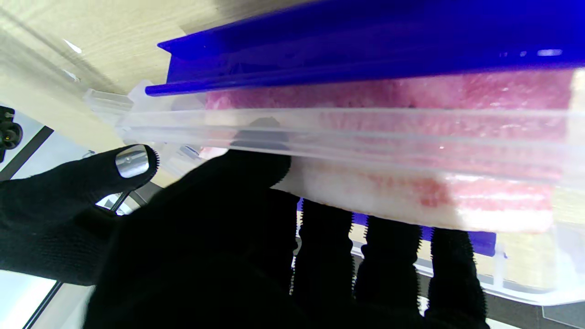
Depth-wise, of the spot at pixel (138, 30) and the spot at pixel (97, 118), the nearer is the spot at pixel (138, 30).
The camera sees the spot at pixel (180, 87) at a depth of 102 millimetres.
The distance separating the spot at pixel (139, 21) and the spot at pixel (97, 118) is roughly 263 millimetres.
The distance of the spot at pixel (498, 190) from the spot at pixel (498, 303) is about 431 millimetres.
